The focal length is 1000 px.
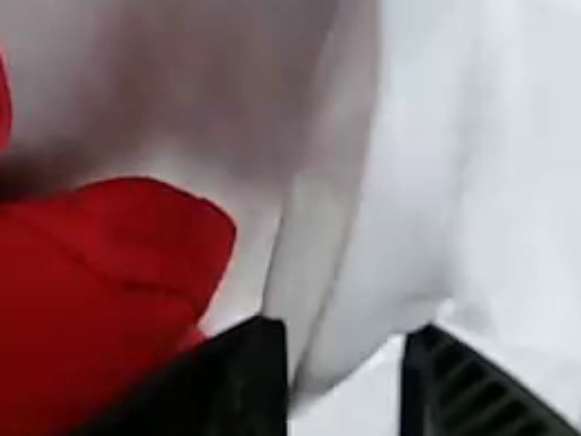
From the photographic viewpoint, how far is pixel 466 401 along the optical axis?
114 millimetres

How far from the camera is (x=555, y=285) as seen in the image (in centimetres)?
16.9

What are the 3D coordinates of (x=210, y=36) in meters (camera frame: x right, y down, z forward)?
(-0.011, -0.026, 0.142)

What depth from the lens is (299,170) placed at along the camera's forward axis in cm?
15.2

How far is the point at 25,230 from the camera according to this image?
122 mm

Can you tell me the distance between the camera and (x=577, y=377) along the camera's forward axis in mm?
187

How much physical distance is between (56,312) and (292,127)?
5.1 cm

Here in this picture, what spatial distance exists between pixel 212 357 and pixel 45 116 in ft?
0.162

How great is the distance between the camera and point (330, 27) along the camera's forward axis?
0.142 metres

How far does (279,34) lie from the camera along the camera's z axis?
5.59 inches

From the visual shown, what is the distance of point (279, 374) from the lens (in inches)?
5.10

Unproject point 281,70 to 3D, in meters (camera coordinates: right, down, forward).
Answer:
(-0.001, -0.021, 0.145)

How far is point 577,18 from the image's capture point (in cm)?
14.0

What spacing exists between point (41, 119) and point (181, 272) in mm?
39

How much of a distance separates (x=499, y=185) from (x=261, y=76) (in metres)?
0.041

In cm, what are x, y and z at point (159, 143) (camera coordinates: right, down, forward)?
(-2.0, -1.1, 15.3)
